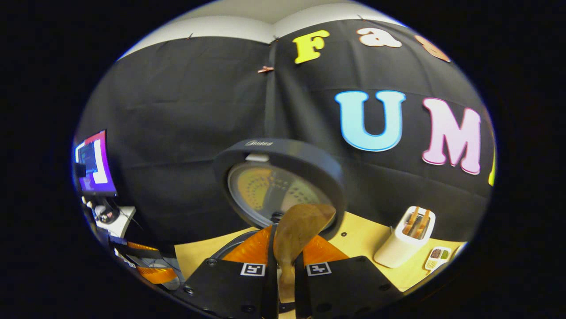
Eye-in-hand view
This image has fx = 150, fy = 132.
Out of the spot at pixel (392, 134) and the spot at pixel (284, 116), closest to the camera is the spot at pixel (392, 134).
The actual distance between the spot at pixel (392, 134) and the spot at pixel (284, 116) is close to 66.5 centimeters.
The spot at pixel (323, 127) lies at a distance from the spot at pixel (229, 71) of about 77.9 centimeters.
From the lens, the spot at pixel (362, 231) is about 46.1 centimeters away.
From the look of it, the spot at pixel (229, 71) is 72.2 centimeters from the camera.
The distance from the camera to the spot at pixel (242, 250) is 8.3 centimeters.
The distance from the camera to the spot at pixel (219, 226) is 85.1 centimeters.
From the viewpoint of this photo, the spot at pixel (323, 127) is 73.7 centimeters away.
